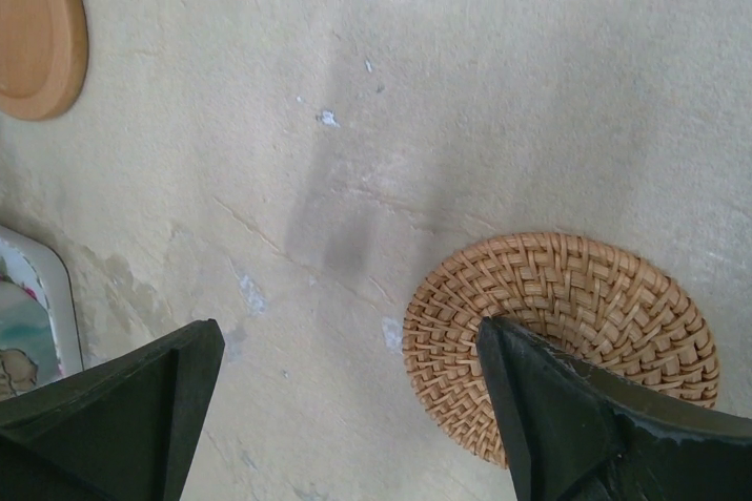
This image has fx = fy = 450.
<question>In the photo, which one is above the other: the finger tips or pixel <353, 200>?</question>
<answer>Pixel <353, 200></answer>
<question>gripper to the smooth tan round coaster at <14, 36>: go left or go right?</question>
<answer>Left</answer>
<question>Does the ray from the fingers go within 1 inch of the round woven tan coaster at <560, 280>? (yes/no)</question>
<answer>No</answer>
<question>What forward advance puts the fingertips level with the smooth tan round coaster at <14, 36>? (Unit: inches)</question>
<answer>~4.6 inches</answer>
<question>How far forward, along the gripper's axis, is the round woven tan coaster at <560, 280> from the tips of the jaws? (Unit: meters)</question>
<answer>~0.006 meters</answer>
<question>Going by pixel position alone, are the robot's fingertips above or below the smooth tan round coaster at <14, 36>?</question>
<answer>Below</answer>
